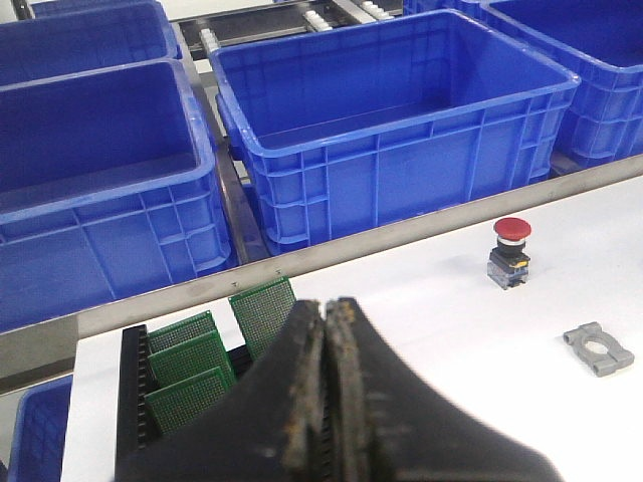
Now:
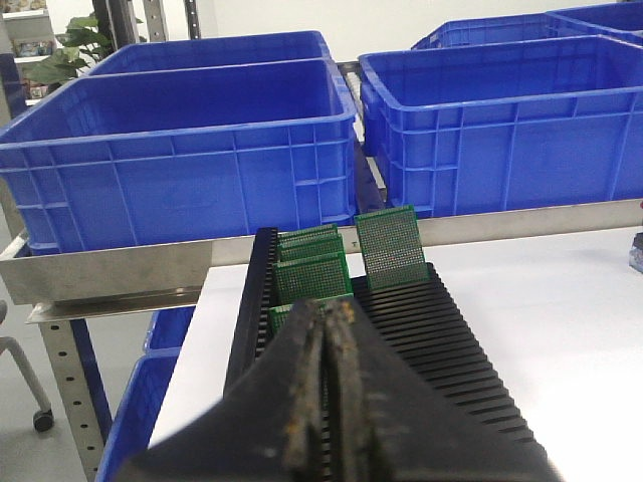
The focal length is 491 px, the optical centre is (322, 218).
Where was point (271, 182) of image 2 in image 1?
[131, 245]
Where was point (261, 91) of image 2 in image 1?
[102, 103]
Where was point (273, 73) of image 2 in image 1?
[112, 82]
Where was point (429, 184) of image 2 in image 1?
[302, 216]
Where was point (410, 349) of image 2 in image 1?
hidden
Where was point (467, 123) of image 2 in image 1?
[331, 156]
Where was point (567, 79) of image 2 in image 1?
[423, 56]
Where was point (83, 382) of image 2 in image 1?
out of view
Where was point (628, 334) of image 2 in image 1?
[490, 368]
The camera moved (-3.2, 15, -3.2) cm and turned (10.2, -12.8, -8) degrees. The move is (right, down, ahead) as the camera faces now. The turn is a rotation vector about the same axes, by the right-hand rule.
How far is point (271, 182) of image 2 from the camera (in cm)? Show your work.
Same point in image 1: (131, 245)
Lens distortion: small
With the camera's turn undone = (131, 245) rotated by (-10.2, 12.8, 8) degrees = (239, 312)
Shift in y = 312 − 182 = 130 px
Pixels from centre = 312 − 218 = 94 px
Depth = (focal length × move down − pixels from centre × move ahead) ÷ shift = (491 × 15 − 94 × (-3.2)) ÷ 130 = (7365 − (-300.8)) ÷ 130 = 7665.8 ÷ 130 = 59.0 cm
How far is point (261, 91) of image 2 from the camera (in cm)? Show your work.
Same point in image 1: (102, 103)
Lens distortion: small
With the camera's turn undone = (102, 103) rotated by (-10.2, 12.8, 8) degrees = (238, 178)
Shift in y = 178 − 91 = 87 px
Pixels from centre = 178 − 218 = -40 px
Depth = (focal length × move down − pixels from centre × move ahead) ÷ shift = (491 × 15 − (-40) × (-3.2)) ÷ 87 = (7365 − 128) ÷ 87 = 7237 ÷ 87 = 83.2 cm
